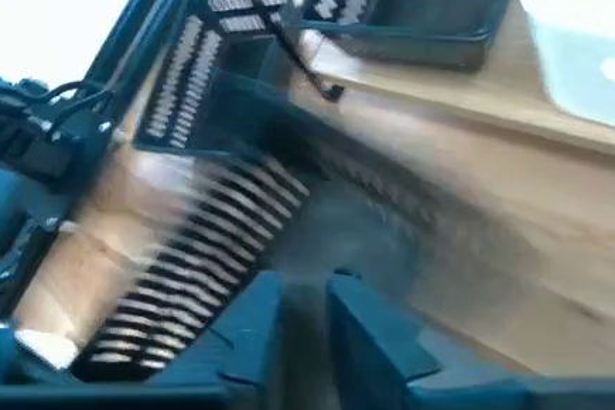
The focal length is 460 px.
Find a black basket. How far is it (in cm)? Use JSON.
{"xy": [405, 9], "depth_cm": 33.9}
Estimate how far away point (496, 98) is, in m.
0.274
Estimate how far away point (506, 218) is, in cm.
27.9
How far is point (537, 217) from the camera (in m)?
0.271
